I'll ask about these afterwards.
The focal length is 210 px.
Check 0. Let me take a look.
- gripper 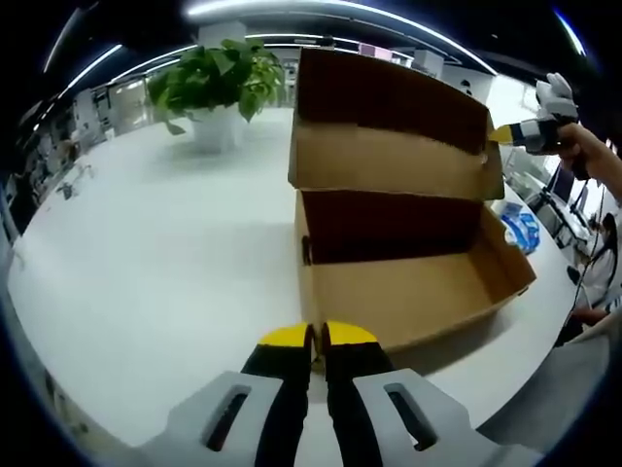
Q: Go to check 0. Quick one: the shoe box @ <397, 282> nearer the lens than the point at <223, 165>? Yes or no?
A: yes
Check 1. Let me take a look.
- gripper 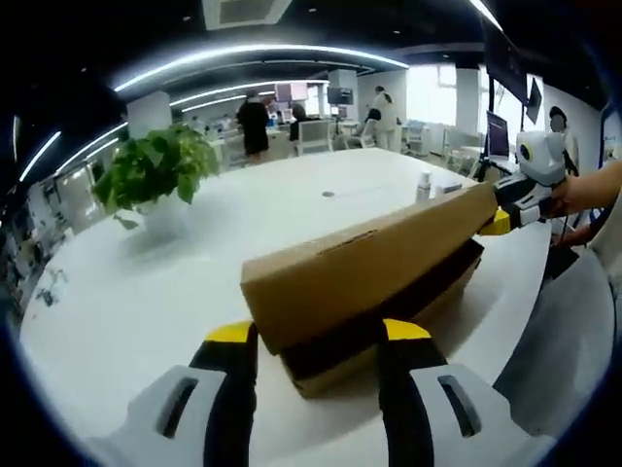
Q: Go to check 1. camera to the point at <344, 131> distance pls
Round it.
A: around 368cm
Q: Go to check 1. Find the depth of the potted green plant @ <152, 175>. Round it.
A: around 33cm
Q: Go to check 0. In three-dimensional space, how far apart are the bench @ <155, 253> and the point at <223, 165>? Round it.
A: around 25cm
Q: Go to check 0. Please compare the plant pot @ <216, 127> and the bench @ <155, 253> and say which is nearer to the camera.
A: the bench
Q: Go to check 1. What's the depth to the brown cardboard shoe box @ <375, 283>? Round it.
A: around 11cm
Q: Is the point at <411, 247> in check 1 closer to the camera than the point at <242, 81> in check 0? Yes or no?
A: yes
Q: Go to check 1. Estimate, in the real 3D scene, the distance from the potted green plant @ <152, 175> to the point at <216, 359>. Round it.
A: around 45cm
